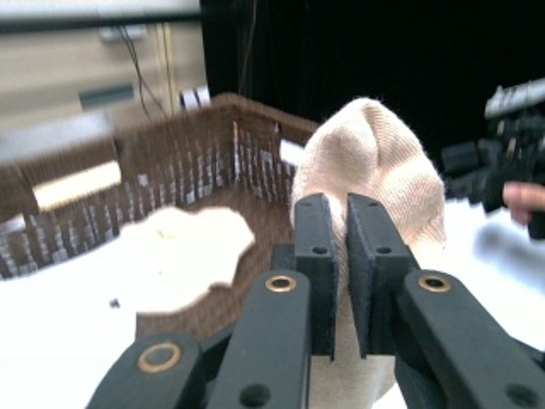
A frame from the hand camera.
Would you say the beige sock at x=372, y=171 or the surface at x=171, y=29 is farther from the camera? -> Between the beige sock at x=372, y=171 and the surface at x=171, y=29, the more distant from the lens is the surface at x=171, y=29.
